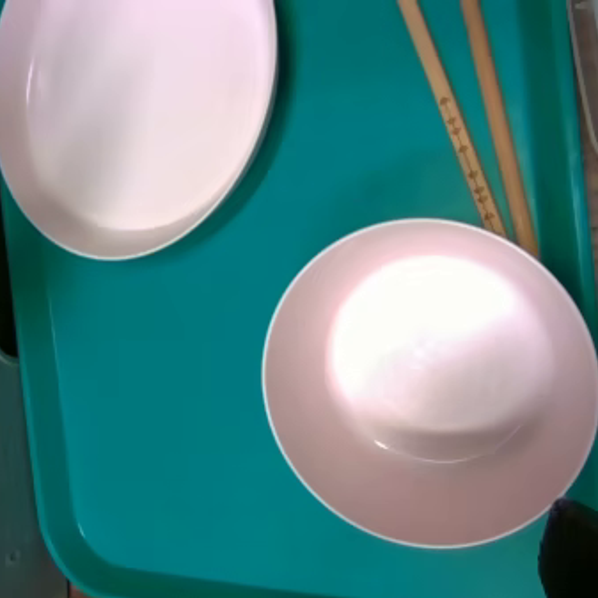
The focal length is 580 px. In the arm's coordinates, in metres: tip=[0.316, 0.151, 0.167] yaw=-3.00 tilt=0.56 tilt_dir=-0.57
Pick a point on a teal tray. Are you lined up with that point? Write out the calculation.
Teal tray: at (190, 533)
Going straight down, the gripper lands at: (433, 371)
Error right in the image ≈ -0.129 m
Error up in the image ≈ -0.101 m
Image right, in the arm's axes = (cos(yaw), sin(yaw)) = (cos(-3.00), sin(-3.00)) = (-0.990, -0.141)
Image up, in the arm's axes = (-sin(yaw), cos(yaw)) = (0.141, -0.990)
Move = error right * image right + error up * image up = -0.129 * (-0.990, -0.141) + (-0.101) * (0.141, -0.990) = (0.113, 0.118) m
Goal = tip + move = (0.316, 0.151) + (0.113, 0.118) = (0.429, 0.269) m
Distance to move = sqrt(0.113^2 + 0.118^2) = 0.163 m
Lined up (within 0.02 m)? 0.163 >= 0.02, so no
